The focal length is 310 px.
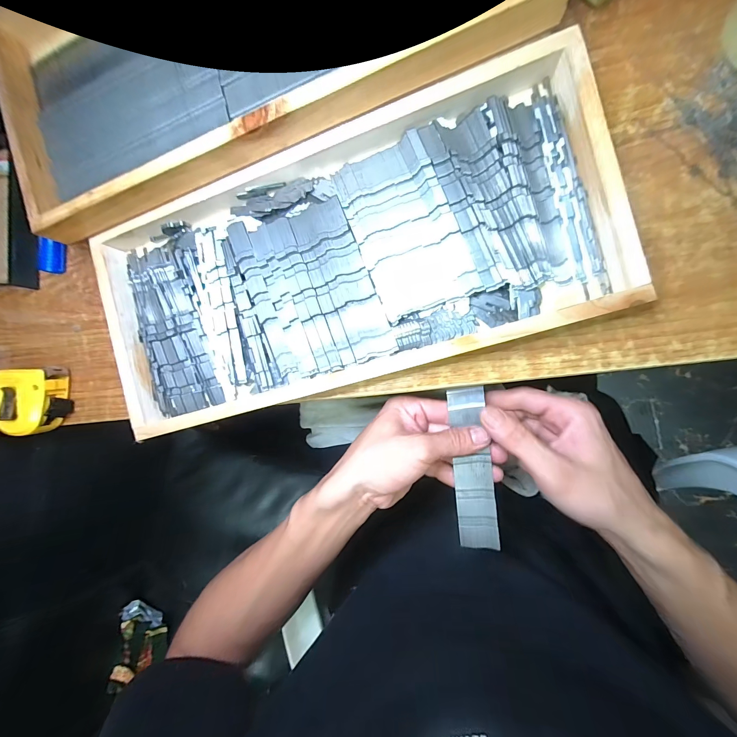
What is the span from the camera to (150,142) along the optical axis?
0.26 m

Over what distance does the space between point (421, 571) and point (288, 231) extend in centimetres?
34.4

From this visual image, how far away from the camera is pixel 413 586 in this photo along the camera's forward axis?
295mm

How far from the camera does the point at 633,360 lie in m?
0.24

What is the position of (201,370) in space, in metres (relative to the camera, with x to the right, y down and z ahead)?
(-0.158, 0.002, 0.294)

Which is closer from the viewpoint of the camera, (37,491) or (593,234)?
(593,234)

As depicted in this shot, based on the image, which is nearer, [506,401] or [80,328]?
[506,401]

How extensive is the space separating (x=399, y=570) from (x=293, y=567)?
110mm

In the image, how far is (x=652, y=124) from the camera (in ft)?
0.76

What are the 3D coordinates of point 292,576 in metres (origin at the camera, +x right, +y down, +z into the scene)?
(-0.065, 0.177, 0.266)

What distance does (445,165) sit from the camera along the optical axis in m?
0.24

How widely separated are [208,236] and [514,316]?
0.903 ft

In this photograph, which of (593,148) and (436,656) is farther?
(436,656)

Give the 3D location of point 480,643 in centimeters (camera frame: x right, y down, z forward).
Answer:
(9.0, 22.1, 25.1)

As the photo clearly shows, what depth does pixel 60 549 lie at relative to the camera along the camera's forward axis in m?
0.68

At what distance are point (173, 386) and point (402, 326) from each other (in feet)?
0.75

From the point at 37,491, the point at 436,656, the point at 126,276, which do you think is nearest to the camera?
the point at 436,656

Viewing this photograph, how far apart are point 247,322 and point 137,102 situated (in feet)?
0.68

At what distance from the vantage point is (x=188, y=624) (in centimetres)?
28.2

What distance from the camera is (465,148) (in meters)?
0.24

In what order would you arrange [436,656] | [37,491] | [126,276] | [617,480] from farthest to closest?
[37,491] → [126,276] → [436,656] → [617,480]

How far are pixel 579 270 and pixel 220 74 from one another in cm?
32.5

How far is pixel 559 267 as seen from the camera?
0.791 ft
